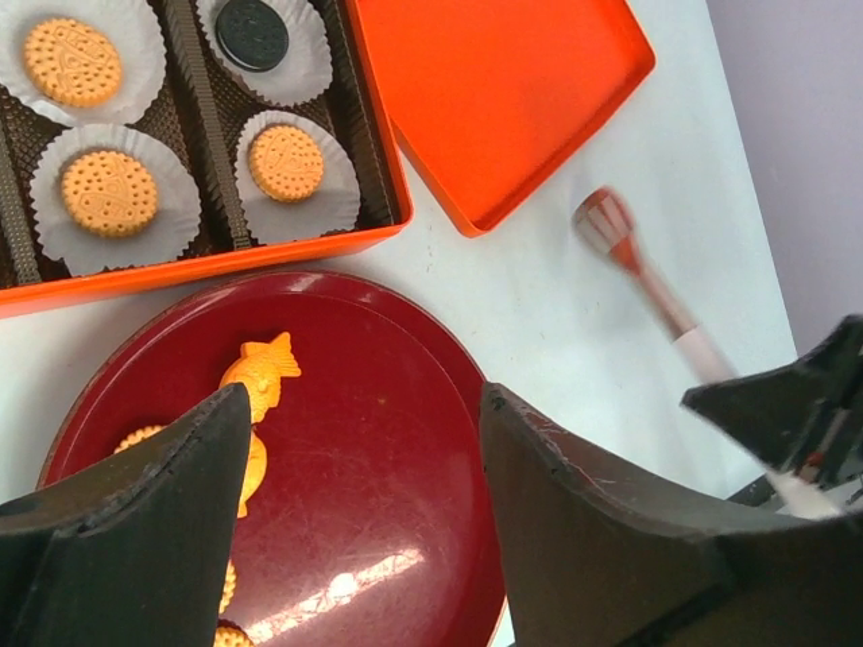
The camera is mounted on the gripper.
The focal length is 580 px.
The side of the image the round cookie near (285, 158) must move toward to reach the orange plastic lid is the right.
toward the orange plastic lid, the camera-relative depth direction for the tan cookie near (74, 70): farther
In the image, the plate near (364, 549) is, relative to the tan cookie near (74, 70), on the right.
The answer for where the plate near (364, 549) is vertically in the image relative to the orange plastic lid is down.
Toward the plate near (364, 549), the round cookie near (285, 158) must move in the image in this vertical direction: down.
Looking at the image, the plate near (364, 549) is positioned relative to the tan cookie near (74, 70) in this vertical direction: down.
